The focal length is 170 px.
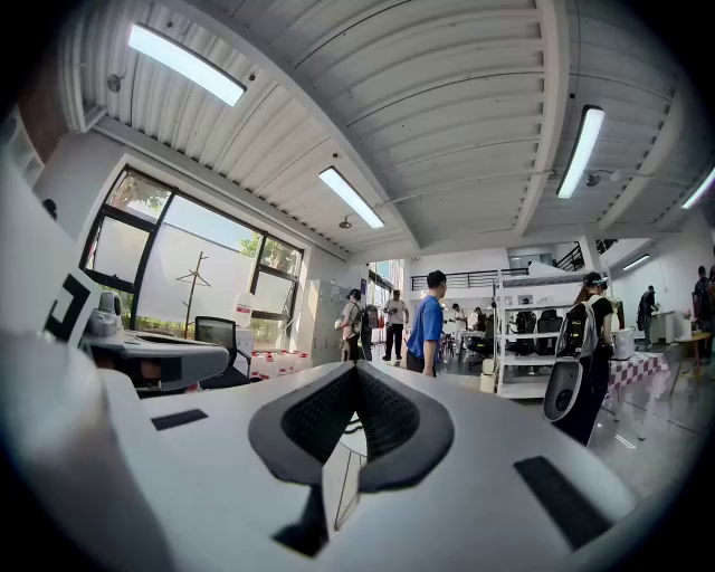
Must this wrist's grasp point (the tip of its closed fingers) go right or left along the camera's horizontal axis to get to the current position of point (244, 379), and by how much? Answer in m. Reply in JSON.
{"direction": "left", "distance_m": 1.083}

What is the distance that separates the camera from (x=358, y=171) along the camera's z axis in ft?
6.058

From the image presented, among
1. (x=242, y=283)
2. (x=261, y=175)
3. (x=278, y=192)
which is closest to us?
(x=261, y=175)

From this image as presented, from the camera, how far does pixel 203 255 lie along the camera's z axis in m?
2.090

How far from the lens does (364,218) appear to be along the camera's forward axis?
2209 mm

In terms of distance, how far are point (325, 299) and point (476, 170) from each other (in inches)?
119.83

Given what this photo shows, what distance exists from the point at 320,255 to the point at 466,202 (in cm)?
296.0

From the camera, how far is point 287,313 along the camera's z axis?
3.260 m

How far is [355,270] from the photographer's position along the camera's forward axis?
4.812m

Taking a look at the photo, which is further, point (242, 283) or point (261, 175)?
point (242, 283)

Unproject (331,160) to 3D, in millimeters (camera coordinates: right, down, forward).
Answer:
(-311, -1422, 1696)

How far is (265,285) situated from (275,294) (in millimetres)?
280

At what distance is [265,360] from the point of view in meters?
2.067

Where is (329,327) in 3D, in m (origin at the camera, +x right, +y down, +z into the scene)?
(-0.556, 0.859, 3.137)

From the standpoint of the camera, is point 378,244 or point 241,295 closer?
point 241,295

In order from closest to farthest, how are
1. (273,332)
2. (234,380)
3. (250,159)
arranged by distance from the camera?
(234,380)
(250,159)
(273,332)

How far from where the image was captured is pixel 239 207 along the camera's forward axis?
2199mm

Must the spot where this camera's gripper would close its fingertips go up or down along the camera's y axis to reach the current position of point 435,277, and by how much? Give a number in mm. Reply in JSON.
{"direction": "up", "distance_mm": 104}

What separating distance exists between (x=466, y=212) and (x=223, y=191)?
12.161 ft

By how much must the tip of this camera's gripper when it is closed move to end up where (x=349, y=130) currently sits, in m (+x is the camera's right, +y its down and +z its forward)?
(-0.080, -1.532, 1.198)

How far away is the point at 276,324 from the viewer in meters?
3.121

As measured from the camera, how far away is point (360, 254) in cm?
424.1

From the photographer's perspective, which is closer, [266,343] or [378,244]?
[266,343]

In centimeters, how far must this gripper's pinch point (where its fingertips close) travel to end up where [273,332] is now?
351.8

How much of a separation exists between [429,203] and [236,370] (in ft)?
10.785

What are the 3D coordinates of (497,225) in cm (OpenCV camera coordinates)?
(249.4, -103.5, 243.1)

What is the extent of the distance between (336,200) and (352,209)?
31.2 cm
